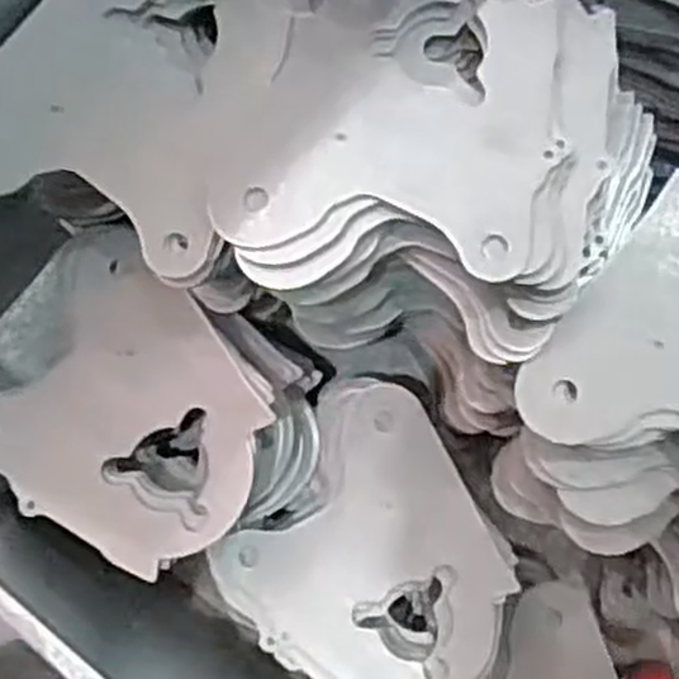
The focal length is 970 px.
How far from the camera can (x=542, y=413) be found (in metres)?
0.41

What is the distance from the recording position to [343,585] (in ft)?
1.67

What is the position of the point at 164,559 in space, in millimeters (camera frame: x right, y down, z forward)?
(-82, 103, 464)

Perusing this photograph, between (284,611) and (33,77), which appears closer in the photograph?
(33,77)

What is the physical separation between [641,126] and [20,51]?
0.28 metres

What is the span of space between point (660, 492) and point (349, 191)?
19.4 centimetres

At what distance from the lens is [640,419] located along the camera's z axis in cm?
40.1

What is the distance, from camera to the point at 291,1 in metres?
0.44

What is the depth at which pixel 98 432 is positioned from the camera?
477mm

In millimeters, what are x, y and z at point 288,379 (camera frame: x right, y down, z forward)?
(-27, 21, 518)

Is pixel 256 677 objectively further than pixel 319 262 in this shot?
Yes

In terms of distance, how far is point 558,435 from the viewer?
40.6 centimetres

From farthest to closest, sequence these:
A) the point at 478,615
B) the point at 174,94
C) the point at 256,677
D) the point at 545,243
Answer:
the point at 256,677, the point at 478,615, the point at 174,94, the point at 545,243

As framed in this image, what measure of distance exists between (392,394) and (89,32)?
23.7cm

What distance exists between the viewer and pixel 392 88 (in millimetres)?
417

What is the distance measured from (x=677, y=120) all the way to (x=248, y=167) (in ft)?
0.75

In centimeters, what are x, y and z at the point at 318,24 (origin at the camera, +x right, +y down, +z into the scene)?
(-0.9, -14.1, 43.0)

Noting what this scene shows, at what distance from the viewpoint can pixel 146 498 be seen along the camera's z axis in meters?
0.47

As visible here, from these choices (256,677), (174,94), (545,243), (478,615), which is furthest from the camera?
(256,677)

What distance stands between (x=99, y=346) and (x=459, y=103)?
21.2 centimetres

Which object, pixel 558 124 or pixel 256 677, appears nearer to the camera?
pixel 558 124

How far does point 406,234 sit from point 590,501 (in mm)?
147

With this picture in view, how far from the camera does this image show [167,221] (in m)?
0.42
